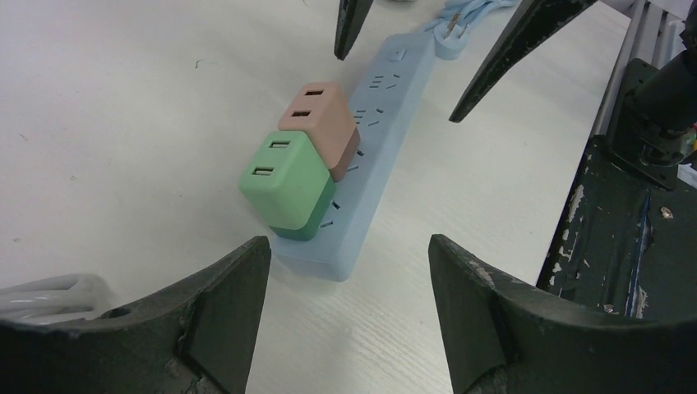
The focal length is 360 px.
Give the pixel coordinates of the table.
(123,123)
Find the strip. Give the pixel, then the depth in centimeters.
(374,180), 21.3 centimeters
Find the depth of the surface at (194,62).
~28.0 centimeters.
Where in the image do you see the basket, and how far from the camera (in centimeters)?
Not visible.
